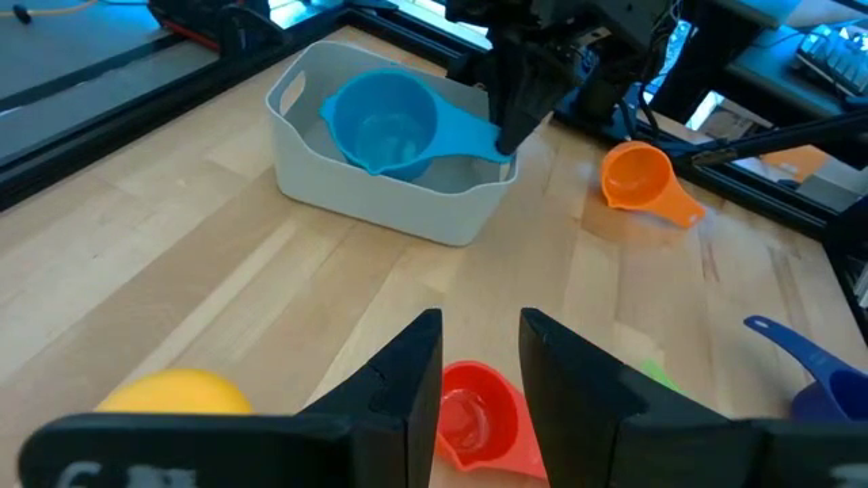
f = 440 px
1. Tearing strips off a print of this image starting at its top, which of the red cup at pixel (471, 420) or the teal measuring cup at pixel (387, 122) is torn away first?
The teal measuring cup.
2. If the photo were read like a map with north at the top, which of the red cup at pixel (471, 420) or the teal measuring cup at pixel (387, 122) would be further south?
The red cup.
